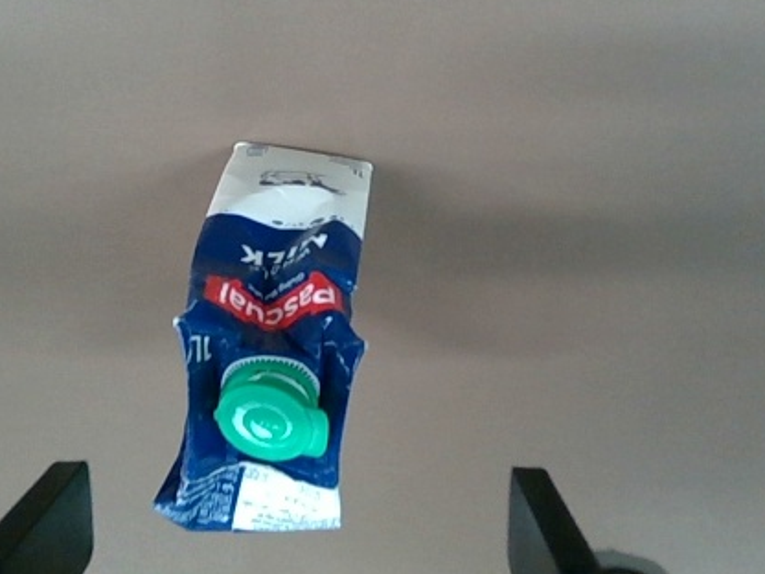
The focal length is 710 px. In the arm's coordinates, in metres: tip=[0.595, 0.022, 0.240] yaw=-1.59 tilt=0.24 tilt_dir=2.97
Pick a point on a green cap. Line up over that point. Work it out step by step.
Green cap: pixel (269, 416)
Where the gripper would land: (323, 353)
Offset right in the picture ≈ -0.016 m
Offset up in the picture ≈ -0.013 m
Picture right, in the arm's axes = (cos(yaw), sin(yaw)) = (cos(-1.59), sin(-1.59)) = (-0.019, -1.000)
Picture up, in the arm's axes = (-sin(yaw), cos(yaw)) = (1.000, -0.019)
Move = offset right × picture right + offset up × picture up = -0.016 × (-0.019, -1.000) + (-0.013) × (1.000, -0.019) = (-0.013, 0.016) m
New position = tip + move = (0.595, 0.022) + (-0.013, 0.016) = (0.582, 0.038) m
Length of the move = √((-0.013)² + 0.016²) = 0.021 m
Lined up before moving (within 0.02 m)? 0.021 ≥ 0.02, so no
